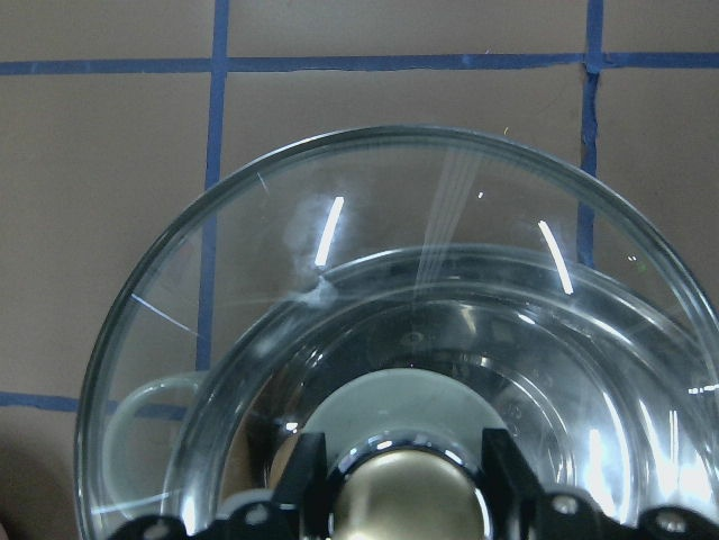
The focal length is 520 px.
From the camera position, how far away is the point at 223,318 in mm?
331

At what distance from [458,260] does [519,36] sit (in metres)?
0.197

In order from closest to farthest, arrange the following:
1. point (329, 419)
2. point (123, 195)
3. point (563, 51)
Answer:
1. point (329, 419)
2. point (563, 51)
3. point (123, 195)

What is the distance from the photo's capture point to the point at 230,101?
355mm

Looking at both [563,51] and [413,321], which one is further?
[563,51]

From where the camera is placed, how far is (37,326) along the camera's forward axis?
1.207 ft

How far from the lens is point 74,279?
0.365m

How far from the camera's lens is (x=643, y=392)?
0.210 meters

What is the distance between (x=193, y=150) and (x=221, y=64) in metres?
0.061

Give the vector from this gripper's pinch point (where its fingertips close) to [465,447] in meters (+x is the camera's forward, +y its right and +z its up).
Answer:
(-0.016, 0.017, 0.009)

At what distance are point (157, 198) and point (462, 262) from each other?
23.8cm

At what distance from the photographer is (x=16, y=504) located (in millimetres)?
366

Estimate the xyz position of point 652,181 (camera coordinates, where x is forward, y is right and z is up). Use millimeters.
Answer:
(319, 177, 54)

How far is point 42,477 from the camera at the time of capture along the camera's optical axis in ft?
1.195

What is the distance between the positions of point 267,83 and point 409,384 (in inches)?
10.32

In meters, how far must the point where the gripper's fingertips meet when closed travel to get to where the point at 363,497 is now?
0.028

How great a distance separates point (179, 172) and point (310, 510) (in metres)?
0.286

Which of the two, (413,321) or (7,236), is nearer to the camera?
(413,321)

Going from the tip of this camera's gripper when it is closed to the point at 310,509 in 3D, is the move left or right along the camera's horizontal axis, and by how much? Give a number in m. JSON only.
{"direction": "left", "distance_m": 0.024}

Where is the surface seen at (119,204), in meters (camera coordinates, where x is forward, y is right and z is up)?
(0.363, -0.168, 0.046)

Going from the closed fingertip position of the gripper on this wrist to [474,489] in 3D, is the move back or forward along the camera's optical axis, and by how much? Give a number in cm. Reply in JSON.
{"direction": "back", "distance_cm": 2.6}

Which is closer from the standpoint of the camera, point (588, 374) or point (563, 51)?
point (588, 374)

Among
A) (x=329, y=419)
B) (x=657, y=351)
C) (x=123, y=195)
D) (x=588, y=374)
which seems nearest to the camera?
(x=329, y=419)

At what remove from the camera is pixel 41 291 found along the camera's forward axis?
1.209ft

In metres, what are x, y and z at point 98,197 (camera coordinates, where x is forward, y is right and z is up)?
(0.365, -0.184, 0.051)

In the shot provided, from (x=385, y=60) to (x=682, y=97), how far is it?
18.5 centimetres

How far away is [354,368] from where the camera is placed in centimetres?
23.6
